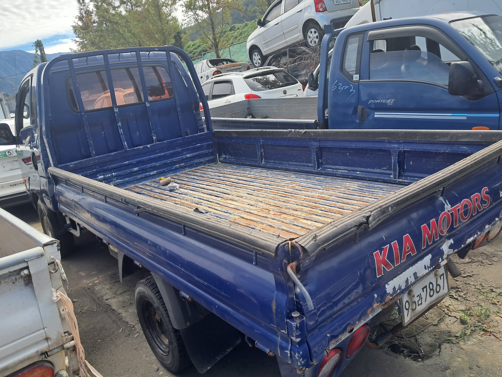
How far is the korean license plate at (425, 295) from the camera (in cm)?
165.1
